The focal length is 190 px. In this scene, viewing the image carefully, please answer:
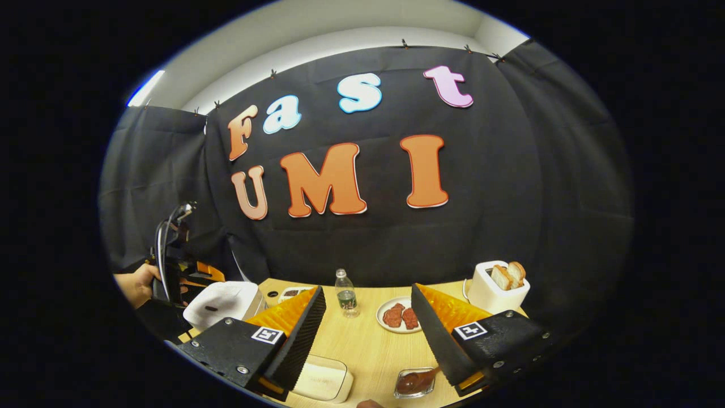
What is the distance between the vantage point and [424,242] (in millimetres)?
692

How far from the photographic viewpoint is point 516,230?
582mm

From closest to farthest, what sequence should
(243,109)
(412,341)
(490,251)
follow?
1. (412,341)
2. (490,251)
3. (243,109)

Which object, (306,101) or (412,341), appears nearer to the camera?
(412,341)

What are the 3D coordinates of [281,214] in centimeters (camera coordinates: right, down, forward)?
(-39.7, 3.6, 80.9)

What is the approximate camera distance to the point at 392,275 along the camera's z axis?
29.33 inches

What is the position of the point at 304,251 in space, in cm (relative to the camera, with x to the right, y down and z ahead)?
(-28.8, 23.8, 82.5)

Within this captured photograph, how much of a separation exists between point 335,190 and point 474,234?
0.614 m

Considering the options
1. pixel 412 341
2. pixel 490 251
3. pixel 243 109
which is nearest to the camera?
pixel 412 341

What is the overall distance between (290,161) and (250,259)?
74.7cm

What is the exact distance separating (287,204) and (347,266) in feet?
1.384

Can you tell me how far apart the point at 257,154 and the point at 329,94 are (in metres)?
0.487

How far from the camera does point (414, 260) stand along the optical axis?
28.07 inches

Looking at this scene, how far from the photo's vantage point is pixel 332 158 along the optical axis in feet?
2.303

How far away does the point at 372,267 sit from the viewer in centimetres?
76.1

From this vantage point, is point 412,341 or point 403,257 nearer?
point 412,341

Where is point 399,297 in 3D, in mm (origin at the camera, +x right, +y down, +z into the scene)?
(129, 372, 586)

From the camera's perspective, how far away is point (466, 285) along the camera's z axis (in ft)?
1.941

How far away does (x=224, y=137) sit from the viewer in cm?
77.4

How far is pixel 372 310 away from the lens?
22.32 inches

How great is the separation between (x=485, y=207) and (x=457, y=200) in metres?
0.130

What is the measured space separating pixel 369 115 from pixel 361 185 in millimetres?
325

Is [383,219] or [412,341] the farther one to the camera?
[383,219]
